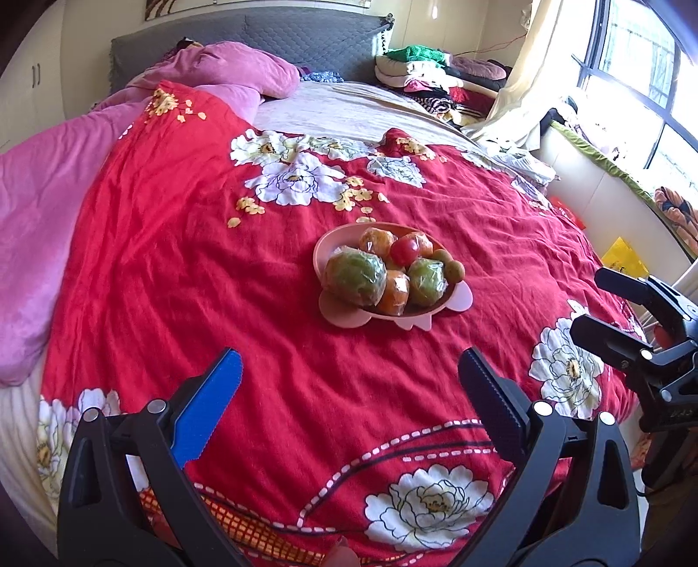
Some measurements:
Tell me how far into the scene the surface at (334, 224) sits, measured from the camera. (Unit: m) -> 0.322 meters
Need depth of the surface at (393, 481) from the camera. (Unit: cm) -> 14.6 centimeters
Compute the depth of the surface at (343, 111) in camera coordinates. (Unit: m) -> 0.806 meters
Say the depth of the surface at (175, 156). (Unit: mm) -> 294 millimeters
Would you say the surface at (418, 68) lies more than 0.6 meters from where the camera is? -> Yes
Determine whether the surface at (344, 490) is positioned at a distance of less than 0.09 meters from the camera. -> No
